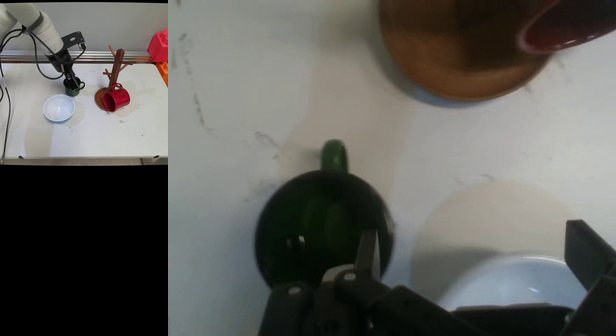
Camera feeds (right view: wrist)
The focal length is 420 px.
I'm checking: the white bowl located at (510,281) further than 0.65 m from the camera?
No
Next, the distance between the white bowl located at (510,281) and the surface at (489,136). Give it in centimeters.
11.7 cm
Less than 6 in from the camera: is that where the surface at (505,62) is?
No
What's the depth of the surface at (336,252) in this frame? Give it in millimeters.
310 mm
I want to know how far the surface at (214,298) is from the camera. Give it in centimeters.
34.6 cm
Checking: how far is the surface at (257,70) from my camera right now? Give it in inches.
14.0 in
